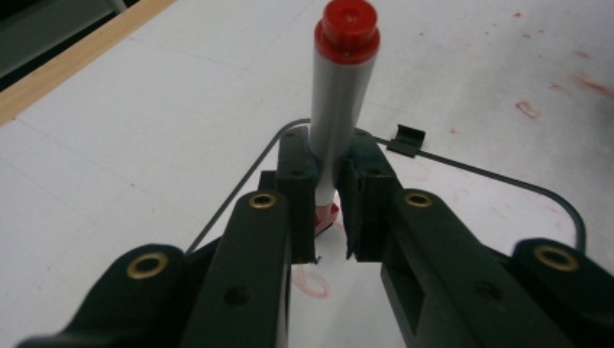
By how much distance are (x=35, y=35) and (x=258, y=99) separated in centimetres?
150.0

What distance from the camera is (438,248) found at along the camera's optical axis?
0.204ft

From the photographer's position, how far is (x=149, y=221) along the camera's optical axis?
178mm

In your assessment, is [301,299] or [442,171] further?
[442,171]

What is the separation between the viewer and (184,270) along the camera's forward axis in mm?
61

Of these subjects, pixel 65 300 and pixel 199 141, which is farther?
pixel 199 141

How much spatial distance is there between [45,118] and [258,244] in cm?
27.9

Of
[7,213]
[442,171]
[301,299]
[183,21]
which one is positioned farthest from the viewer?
[183,21]

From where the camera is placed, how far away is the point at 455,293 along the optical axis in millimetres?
52

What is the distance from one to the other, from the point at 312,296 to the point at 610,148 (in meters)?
0.17

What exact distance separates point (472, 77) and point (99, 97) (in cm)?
28.4

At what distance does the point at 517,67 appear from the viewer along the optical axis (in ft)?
0.68

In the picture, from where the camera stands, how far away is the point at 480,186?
6.19 inches

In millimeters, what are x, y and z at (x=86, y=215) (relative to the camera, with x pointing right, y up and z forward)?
(-132, -25, 187)

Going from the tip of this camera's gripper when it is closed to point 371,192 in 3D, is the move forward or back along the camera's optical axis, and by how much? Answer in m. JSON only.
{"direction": "back", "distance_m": 0.024}

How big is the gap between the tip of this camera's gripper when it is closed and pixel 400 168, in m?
0.08

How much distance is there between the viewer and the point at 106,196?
19.3 cm

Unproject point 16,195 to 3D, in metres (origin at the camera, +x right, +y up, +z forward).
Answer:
(-0.191, -0.014, 0.205)

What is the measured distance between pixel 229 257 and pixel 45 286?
0.17 meters

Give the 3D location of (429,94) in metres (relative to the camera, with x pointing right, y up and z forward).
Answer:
(0.079, 0.052, 0.204)

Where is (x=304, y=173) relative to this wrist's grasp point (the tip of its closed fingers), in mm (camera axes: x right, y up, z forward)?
(-5, -4, -23)

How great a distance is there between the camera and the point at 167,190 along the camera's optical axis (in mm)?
189

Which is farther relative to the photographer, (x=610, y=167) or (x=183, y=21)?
(x=183, y=21)

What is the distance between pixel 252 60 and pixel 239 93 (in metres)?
0.04

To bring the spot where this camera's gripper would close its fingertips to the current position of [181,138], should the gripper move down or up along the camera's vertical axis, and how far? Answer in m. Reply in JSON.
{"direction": "up", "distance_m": 0.020}

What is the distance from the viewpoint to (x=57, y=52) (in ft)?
4.20

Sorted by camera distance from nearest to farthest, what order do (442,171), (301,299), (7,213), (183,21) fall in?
(301,299)
(442,171)
(7,213)
(183,21)
